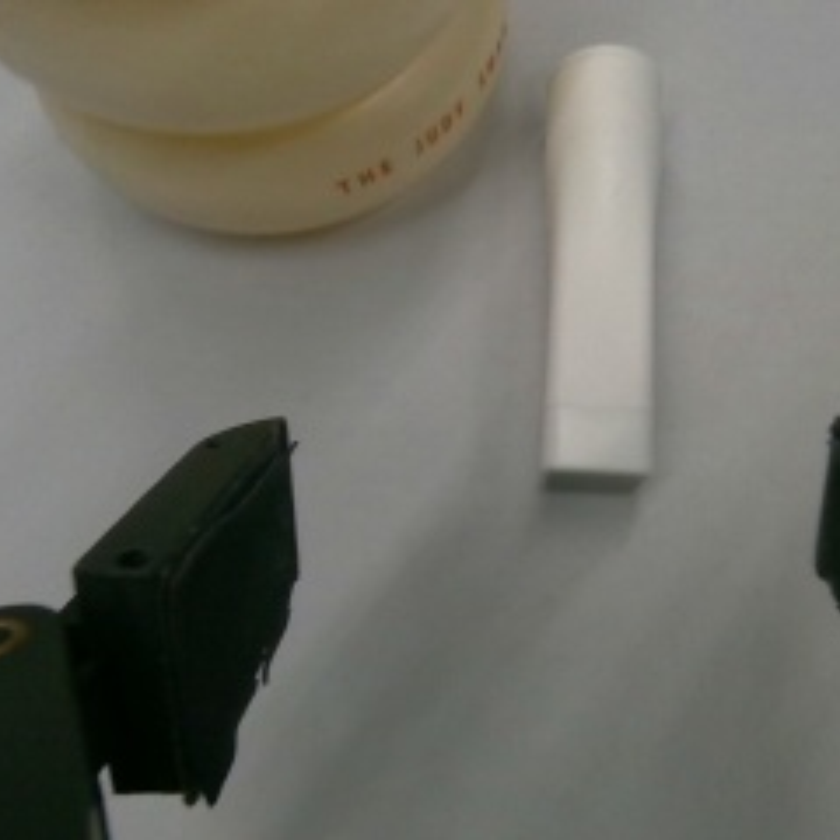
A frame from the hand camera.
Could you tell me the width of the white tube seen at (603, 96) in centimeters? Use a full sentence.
A grasp on the white tube seen at (603, 96) requires a jaw opening of about 1.9 centimetres.
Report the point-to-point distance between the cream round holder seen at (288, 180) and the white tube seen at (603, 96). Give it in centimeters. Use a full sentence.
Measured in 3D, the distance from the cream round holder seen at (288, 180) to the white tube seen at (603, 96) is 6.4 centimetres.
